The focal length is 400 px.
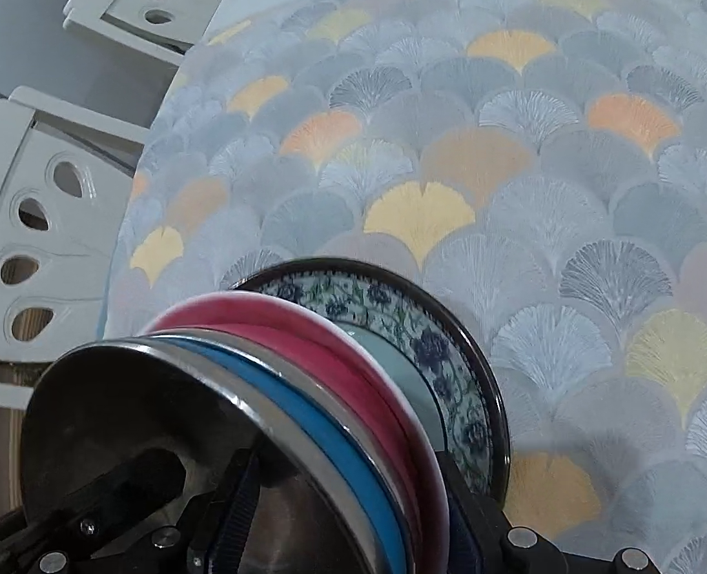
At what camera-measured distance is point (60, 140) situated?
357 millimetres

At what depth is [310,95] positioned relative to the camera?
0.845ft

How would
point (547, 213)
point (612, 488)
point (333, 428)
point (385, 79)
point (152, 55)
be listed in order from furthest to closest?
point (152, 55) → point (385, 79) → point (547, 213) → point (612, 488) → point (333, 428)

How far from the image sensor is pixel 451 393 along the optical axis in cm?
14.7

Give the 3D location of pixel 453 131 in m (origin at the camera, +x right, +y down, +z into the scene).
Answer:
(0.055, -0.089, 0.206)

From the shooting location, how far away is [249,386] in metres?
0.084

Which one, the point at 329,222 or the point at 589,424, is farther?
the point at 329,222

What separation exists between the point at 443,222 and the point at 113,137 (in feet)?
1.419

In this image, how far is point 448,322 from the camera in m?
0.151

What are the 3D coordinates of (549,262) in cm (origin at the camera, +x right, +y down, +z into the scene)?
(8.9, -1.4, 16.6)

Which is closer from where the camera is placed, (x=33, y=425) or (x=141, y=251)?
(x=33, y=425)

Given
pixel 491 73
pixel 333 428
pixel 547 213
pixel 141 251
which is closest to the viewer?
pixel 333 428

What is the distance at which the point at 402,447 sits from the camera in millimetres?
101

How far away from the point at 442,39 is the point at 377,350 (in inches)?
8.55

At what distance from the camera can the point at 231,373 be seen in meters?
0.086

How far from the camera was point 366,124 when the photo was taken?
0.229m

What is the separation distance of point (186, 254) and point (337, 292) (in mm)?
134

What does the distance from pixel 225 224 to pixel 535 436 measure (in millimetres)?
216

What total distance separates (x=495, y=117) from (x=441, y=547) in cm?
20.7

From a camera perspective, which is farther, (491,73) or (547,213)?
(491,73)

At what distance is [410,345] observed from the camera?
0.161 meters

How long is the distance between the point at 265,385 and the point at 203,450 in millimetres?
69

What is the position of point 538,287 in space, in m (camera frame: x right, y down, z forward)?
(0.083, -0.002, 0.165)
